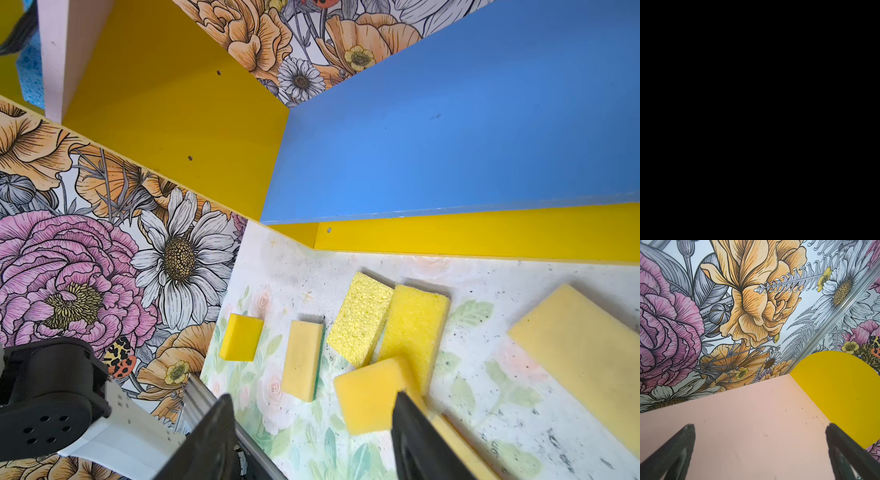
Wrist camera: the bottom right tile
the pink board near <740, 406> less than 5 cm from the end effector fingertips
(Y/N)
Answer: N
